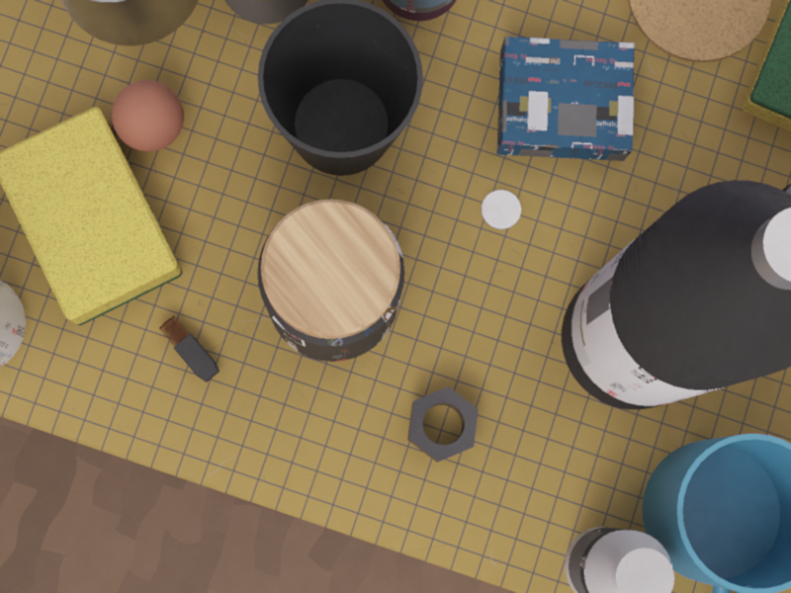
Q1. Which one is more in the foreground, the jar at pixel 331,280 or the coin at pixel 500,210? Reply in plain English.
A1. The jar is nearer.

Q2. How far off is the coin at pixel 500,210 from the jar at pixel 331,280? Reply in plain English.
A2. Looks like 16.3 centimeters.

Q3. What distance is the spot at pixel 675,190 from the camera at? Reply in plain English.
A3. About 83.8 centimeters from the camera.

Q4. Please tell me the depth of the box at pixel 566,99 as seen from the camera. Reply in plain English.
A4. 81.5 centimeters, roughly.

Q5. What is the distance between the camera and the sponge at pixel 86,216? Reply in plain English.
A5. That's 79.1 centimeters.

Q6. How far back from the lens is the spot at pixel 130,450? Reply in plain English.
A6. I'd estimate 80.3 centimeters.

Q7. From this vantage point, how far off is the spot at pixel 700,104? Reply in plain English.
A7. Close to 84.7 centimeters.

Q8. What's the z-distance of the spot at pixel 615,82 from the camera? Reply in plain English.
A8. About 81.8 centimeters from the camera.

